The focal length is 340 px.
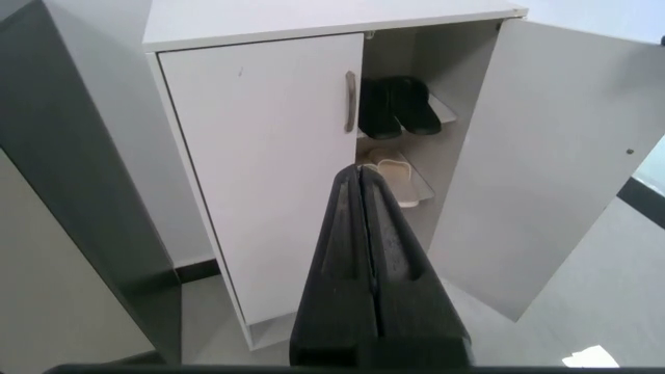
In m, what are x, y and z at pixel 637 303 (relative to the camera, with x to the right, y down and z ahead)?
(0.918, 0.333, 1.005)

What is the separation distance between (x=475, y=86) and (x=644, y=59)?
0.221 metres

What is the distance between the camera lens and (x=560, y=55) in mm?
464

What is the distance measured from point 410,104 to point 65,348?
79.7 centimetres

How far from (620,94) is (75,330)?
93.6 centimetres

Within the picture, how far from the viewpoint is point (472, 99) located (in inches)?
23.68

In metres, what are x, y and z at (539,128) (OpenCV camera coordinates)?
(0.331, -0.100, 0.532)

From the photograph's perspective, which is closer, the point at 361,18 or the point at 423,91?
the point at 361,18

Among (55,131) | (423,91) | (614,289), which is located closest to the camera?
(55,131)

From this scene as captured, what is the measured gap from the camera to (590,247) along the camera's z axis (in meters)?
1.121

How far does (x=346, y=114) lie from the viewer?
49.1cm

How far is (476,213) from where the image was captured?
0.696 metres

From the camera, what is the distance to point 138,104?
66.9 centimetres

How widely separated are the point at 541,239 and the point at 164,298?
83.9 cm

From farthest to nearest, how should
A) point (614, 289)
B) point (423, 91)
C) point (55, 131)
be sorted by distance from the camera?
point (614, 289) > point (423, 91) > point (55, 131)

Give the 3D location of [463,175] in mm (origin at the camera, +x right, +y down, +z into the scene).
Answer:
(263, -33, 666)

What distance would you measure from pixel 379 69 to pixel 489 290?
0.571 m

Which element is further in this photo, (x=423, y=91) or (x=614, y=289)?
(x=614, y=289)

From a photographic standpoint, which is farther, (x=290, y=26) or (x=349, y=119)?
(x=349, y=119)

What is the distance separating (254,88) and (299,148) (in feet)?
0.374

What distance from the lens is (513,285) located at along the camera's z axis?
73.6 cm

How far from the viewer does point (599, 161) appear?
50.1 cm

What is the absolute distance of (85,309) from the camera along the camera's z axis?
1.899 ft
